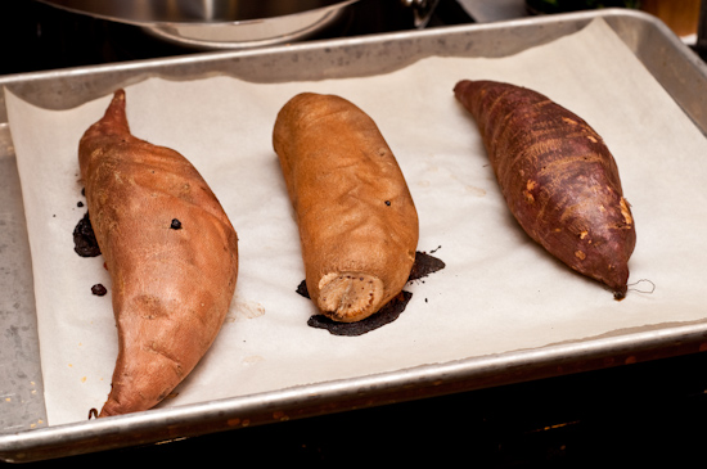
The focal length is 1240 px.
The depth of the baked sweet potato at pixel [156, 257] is 670 millimetres.
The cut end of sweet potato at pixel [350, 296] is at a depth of 693 millimetres.
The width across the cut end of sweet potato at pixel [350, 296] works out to 36 millimetres.
